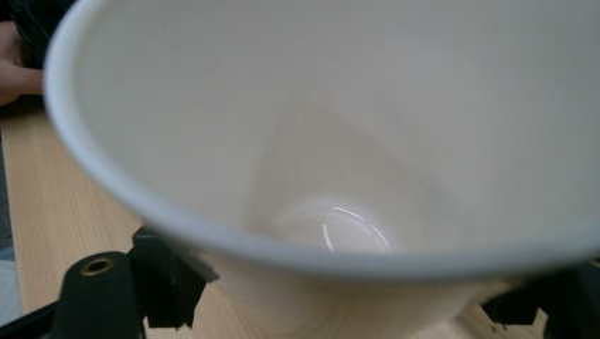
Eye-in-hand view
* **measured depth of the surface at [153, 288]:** 2.6 inches.
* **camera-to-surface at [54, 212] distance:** 9.2 inches.
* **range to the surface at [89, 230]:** 8.8 inches.
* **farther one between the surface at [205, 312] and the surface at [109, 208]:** The surface at [109, 208].
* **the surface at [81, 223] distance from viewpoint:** 9.0 inches.
